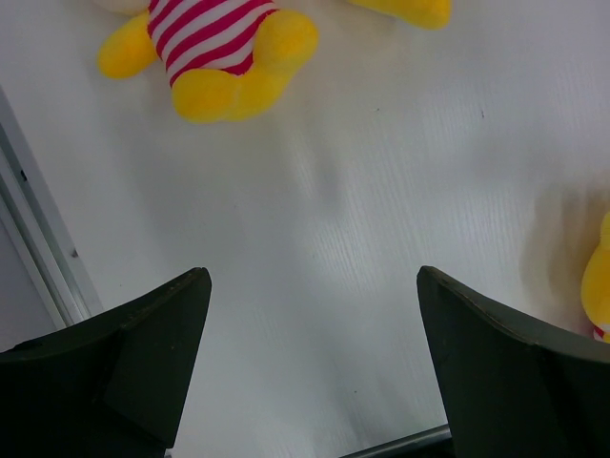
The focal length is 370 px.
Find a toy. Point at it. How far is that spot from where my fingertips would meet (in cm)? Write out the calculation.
Where the fingertips would meet: at (312, 277), depth ~ 14.9 cm
Toy: at (232, 54), depth ~ 21.8 cm
Forward = object depth - fingertip depth = 21.8 - 14.9 = 6.9 cm
Right of the fingertips ~ -4.7 cm
Down from the fingertips ~ -12.2 cm
Straight-line distance = sqrt(forward**2 + right**2 + down**2) = sqrt(6.9**2 + (-4.7)**2 + (-12.2)**2) = 14.8 cm
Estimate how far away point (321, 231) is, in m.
0.309
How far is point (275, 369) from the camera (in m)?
0.332
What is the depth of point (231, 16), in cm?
21.0
